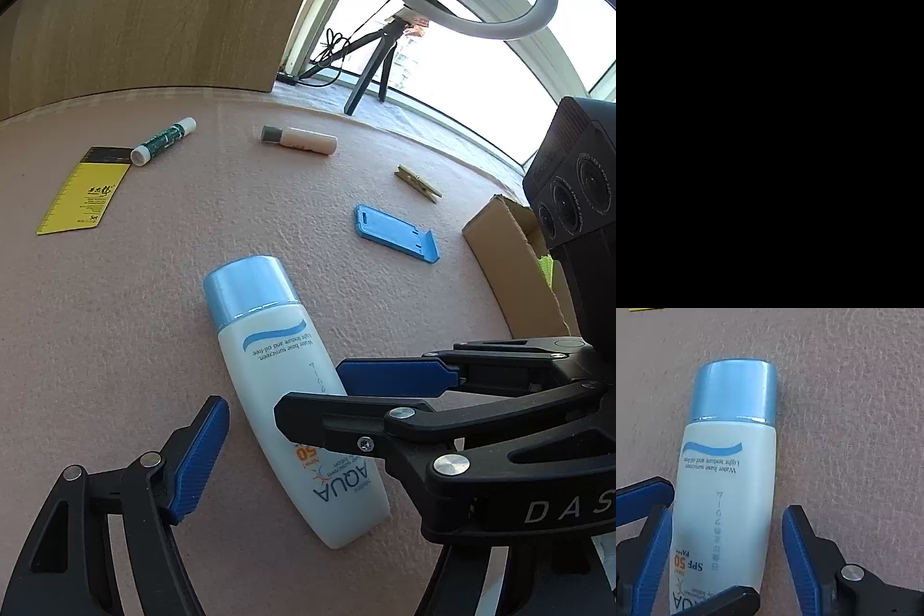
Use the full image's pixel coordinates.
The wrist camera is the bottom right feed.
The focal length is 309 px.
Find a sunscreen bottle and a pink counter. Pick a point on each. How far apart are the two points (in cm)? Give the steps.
Sunscreen bottle: at (724, 512), depth ≈ 11.9 cm
Pink counter: at (899, 462), depth ≈ 11.2 cm
Offset across the image ≈ 7.4 cm
Depth offset = 11.9 - 11.2 = 0.7 cm
Straight-line distance = √(offset across the image² + depth offset²) = √(7.4² + 0.7²) = 7.4 cm
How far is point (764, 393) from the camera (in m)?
0.130
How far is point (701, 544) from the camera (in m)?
0.120
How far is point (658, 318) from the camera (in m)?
0.217
